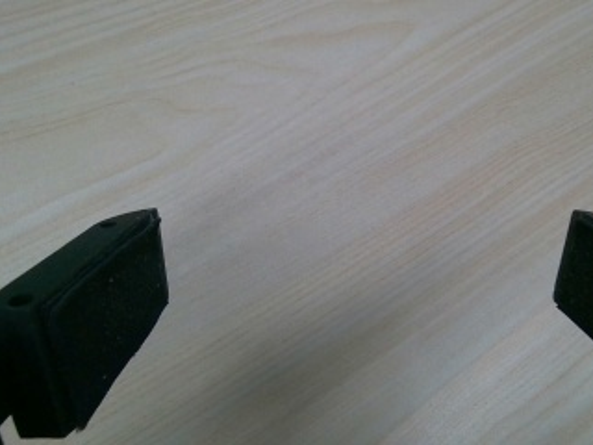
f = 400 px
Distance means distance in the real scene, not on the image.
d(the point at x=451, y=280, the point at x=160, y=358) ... 10.3 cm
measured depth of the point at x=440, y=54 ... 18.1 cm
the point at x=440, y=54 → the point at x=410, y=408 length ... 15.2 cm
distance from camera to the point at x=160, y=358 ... 13.1 cm
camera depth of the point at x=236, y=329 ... 13.5 cm
